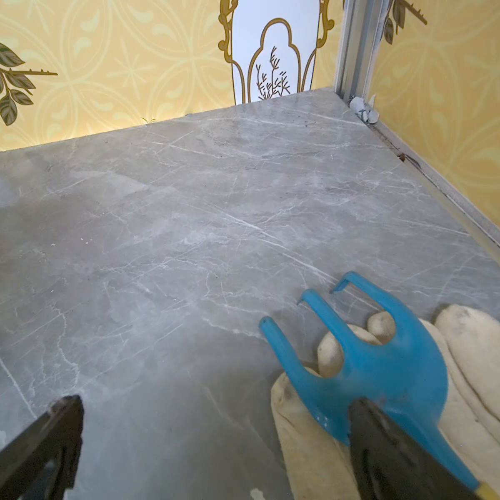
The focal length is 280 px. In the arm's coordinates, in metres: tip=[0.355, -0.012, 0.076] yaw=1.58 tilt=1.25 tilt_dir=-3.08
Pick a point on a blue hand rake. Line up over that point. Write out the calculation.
Blue hand rake: at (381, 358)
Spot straight below the gripper: (230, 460)
Error right in the image ≈ 0.079 m
Error up in the image ≈ 0.033 m
Image right, in the arm's axes = (cos(yaw), sin(yaw)) = (cos(1.58), sin(1.58)) = (-0.009, 1.000)
Image up, in the arm's axes = (-sin(yaw), cos(yaw)) = (-1.000, -0.009)
Move = error right × image right + error up × image up = 0.079 × (-0.009, 1.000) + 0.033 × (-1.000, -0.009) = (-0.034, 0.079) m
Target = tip + move = (0.355, -0.012) + (-0.034, 0.079) = (0.321, 0.067) m
Distance to move = √((-0.034)² + 0.079²) = 0.086 m
Already lined up (within 0.02 m)? 0.086 ≥ 0.02, so no
